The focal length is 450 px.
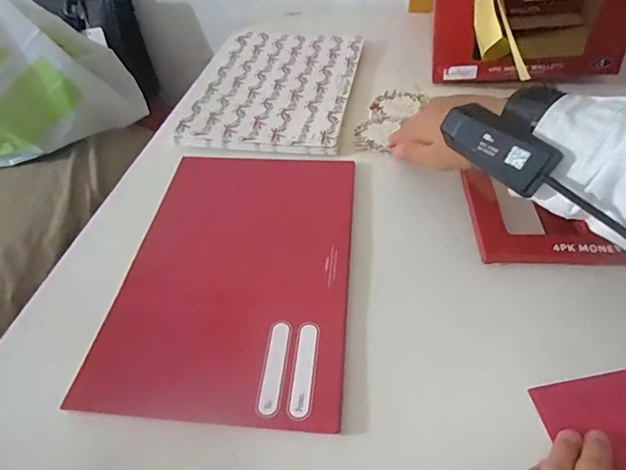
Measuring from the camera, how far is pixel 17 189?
0.625 metres

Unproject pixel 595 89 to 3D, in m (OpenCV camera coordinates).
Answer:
(0.338, -0.173, 0.540)

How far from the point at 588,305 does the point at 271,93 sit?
1.277ft

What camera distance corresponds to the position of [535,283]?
13.42 inches

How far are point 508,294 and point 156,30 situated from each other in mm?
750

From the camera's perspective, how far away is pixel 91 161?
67.2 cm

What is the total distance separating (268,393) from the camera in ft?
0.942

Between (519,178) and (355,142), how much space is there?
8.52 inches

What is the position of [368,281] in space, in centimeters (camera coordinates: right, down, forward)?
(4.3, 3.6, 35.2)

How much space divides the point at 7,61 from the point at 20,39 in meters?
0.032

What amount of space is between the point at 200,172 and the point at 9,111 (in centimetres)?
33.6

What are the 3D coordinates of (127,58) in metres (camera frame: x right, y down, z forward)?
(-0.315, -0.299, 0.767)

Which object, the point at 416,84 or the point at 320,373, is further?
the point at 416,84

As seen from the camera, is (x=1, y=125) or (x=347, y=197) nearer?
(x=347, y=197)

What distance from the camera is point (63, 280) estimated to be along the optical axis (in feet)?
1.222

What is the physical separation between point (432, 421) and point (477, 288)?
10.9 centimetres

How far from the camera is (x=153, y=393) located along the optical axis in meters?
0.298

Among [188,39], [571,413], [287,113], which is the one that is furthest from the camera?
[188,39]

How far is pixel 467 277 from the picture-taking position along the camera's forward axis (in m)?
0.353

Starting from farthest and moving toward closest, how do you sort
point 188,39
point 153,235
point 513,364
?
point 188,39 > point 153,235 > point 513,364

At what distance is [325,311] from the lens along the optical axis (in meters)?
0.327

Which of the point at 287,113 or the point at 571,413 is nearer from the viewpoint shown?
the point at 571,413

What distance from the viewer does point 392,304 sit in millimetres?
341
